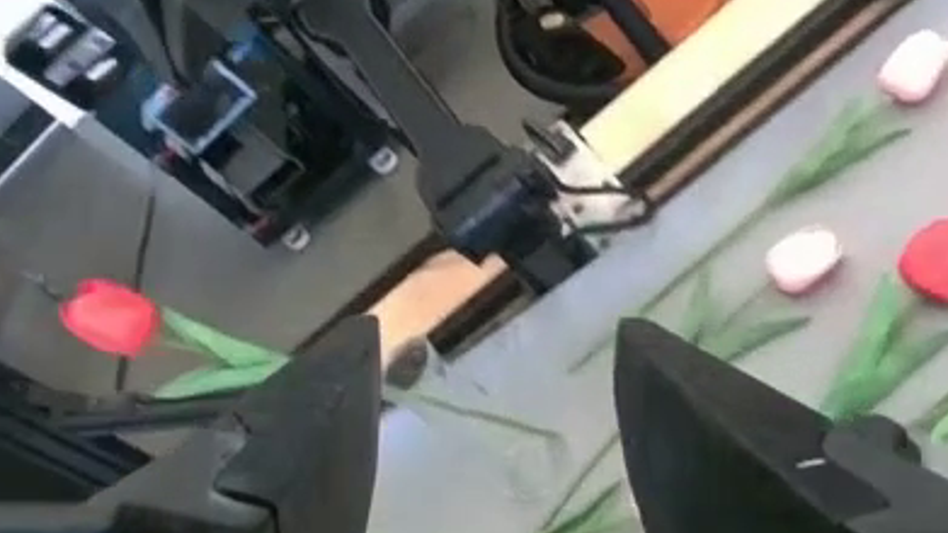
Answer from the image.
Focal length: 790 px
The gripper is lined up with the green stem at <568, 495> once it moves eight centimetres to the right and thirty centimetres down.
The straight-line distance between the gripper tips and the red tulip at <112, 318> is thirty-three centimetres.
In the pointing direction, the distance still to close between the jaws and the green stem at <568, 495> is thirty-two centimetres.
